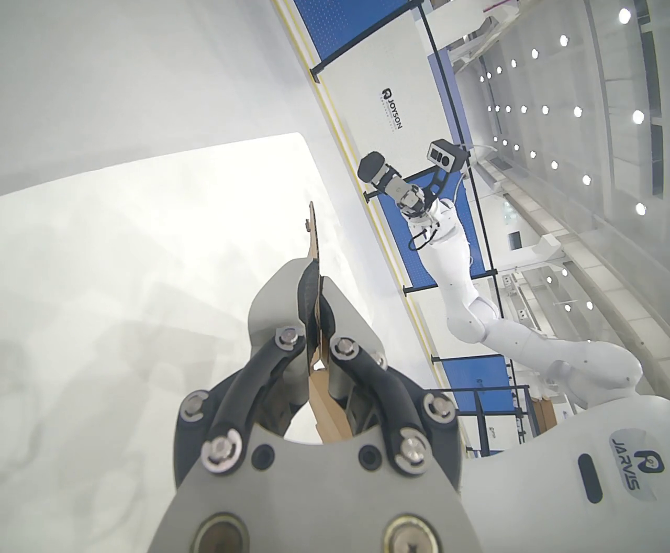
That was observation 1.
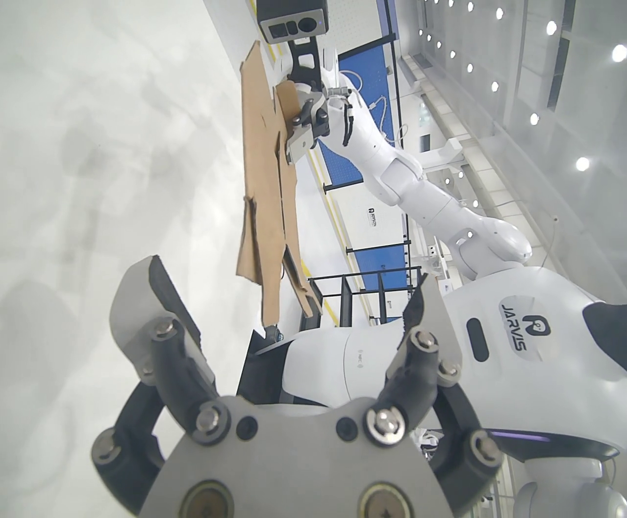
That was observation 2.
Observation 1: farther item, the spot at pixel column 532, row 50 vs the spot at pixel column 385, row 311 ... The spot at pixel column 532, row 50
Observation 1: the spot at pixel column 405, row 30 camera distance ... 2.12 m
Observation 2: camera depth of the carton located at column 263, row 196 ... 0.13 m
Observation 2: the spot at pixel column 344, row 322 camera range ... 2.08 m
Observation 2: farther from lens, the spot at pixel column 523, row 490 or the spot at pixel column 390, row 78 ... The spot at pixel column 390, row 78
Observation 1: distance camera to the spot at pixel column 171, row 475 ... 0.23 m
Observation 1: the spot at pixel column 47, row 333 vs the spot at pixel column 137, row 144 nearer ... The spot at pixel column 47, row 333
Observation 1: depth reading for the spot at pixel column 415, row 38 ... 2.13 m
